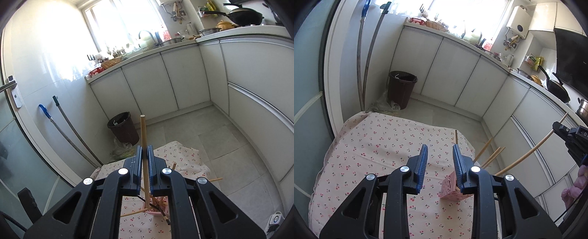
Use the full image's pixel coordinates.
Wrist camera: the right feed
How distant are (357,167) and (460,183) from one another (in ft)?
1.12

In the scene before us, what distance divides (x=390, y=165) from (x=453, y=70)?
38.95 inches

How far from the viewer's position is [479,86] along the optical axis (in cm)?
113.0

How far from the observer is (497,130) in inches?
40.92

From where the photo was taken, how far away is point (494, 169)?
2.756 ft

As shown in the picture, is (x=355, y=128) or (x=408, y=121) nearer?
(x=355, y=128)

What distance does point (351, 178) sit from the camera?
0.22 metres

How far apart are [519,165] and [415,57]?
1286 millimetres

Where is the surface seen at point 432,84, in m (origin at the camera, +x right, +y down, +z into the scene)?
(-0.090, -0.367, 1.110)

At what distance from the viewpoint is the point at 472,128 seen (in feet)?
4.06

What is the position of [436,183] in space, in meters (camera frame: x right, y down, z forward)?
(-0.015, 0.208, 0.337)

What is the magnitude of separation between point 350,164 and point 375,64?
0.69 meters

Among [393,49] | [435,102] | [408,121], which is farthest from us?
[435,102]

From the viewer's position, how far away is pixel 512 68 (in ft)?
4.22

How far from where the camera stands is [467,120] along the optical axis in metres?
1.33

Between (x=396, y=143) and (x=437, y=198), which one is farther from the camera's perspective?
(x=396, y=143)

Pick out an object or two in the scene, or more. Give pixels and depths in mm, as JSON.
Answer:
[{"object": "bench", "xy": [377, 147], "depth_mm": 345}]

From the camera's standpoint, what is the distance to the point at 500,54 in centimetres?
120.7
